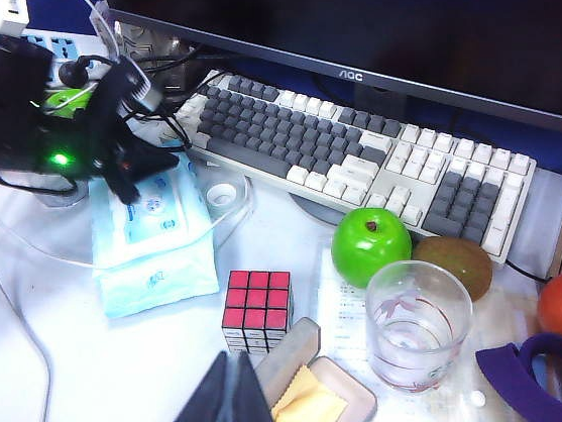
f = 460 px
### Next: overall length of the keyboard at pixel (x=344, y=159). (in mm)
433 mm.

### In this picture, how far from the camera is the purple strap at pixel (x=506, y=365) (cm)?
35.3 cm.

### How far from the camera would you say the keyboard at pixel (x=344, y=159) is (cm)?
54.3 cm.

